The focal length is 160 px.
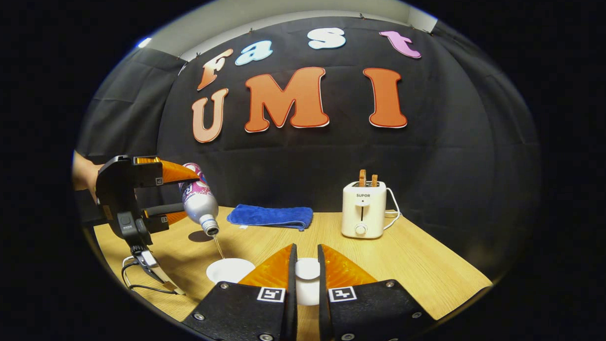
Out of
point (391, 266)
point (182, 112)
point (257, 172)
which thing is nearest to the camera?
point (391, 266)

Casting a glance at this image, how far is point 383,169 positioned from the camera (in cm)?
54.3

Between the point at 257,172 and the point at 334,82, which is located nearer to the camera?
the point at 334,82

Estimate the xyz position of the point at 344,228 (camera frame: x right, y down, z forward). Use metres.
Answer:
(0.117, 0.189, 0.412)

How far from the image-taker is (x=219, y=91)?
65.4cm

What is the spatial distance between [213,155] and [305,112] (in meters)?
0.512

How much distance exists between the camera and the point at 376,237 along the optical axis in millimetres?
361

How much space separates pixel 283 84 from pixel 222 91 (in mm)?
355

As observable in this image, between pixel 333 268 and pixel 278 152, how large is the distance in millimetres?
576

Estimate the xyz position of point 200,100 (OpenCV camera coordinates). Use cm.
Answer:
(-60.1, -47.5, 69.2)

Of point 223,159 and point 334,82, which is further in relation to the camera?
point 223,159

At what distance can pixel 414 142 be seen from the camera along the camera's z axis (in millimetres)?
480

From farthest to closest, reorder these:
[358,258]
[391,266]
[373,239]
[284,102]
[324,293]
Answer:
[284,102], [373,239], [358,258], [391,266], [324,293]

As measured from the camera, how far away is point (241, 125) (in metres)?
0.650

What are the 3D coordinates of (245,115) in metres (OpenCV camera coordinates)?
(-0.258, -0.285, 0.638)

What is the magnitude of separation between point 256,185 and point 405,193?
640mm

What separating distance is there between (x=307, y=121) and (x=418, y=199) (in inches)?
22.50

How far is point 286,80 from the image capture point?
1.870 feet

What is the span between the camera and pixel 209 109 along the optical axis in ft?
2.229

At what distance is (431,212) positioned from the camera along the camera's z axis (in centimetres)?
47.6

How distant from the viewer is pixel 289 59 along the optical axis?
0.554 meters

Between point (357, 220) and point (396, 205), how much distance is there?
0.265 metres

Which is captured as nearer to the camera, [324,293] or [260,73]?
[324,293]
